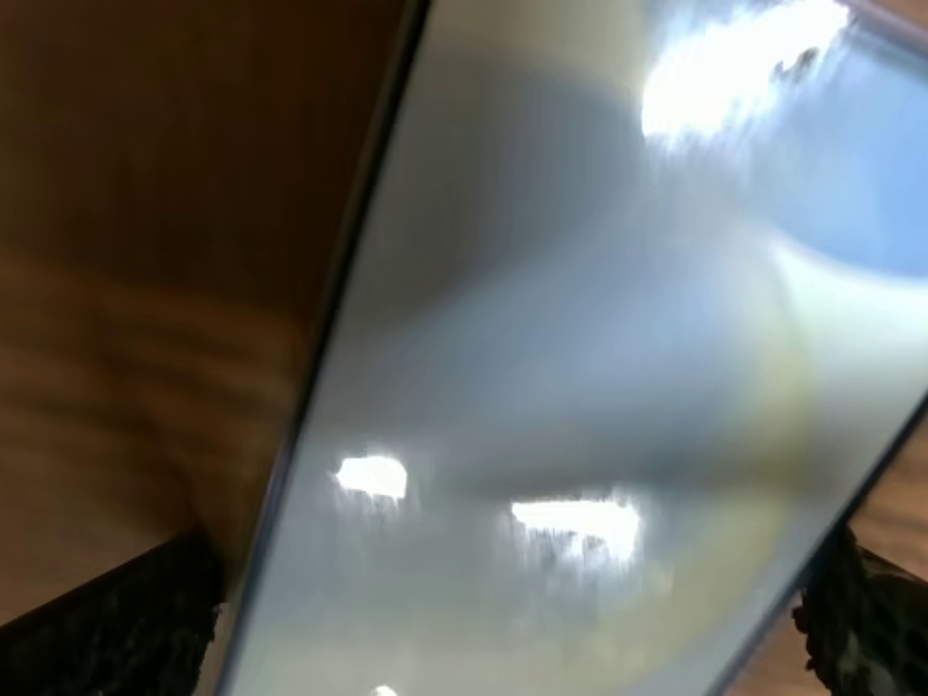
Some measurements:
In the wrist view, the vertical jog that puts the tool tip in line with the phone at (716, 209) is 5.4 cm up.
Relative to my fingers, the phone is on my right.
